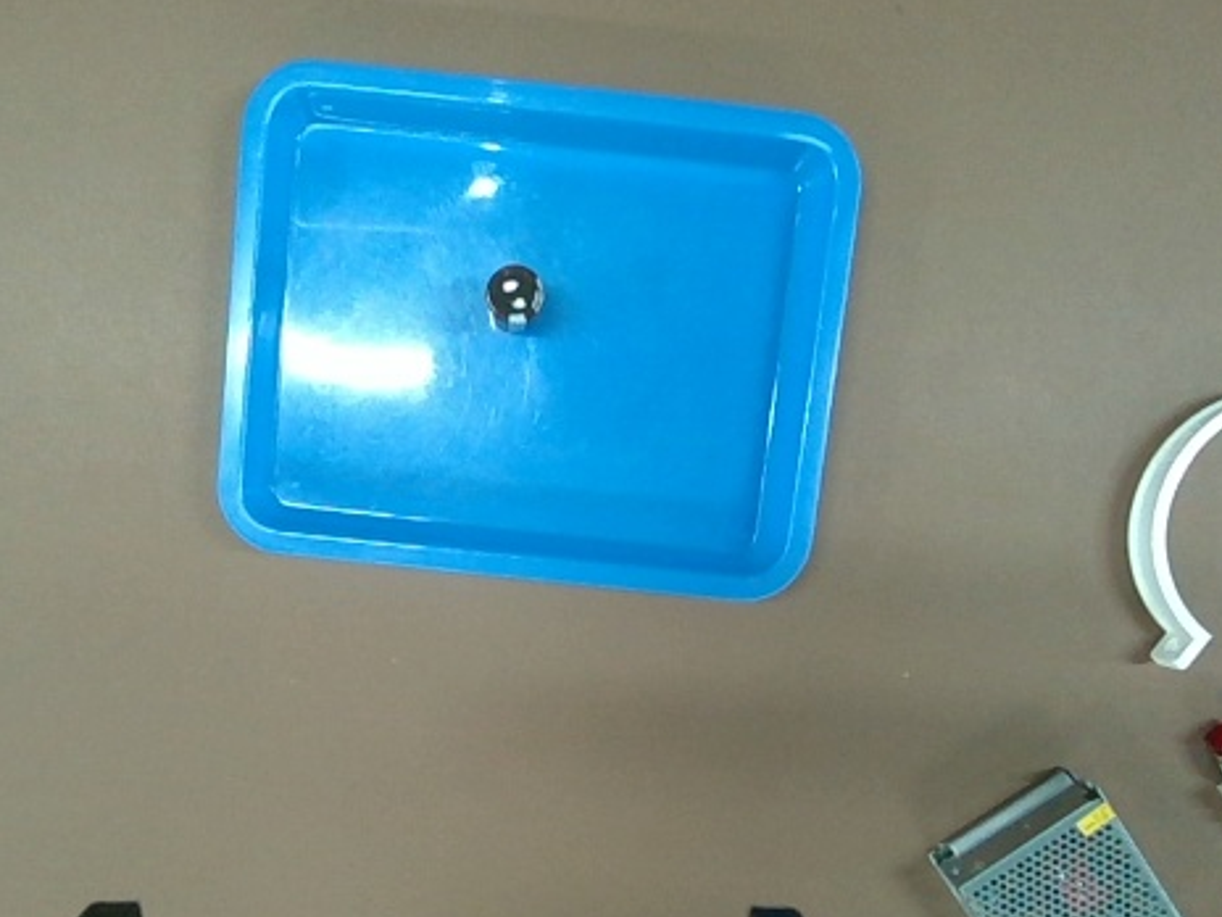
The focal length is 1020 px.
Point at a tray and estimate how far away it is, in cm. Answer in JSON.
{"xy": [370, 430], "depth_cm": 59.0}
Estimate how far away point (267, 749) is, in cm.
61.5
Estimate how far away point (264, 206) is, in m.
0.550
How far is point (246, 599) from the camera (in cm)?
60.3
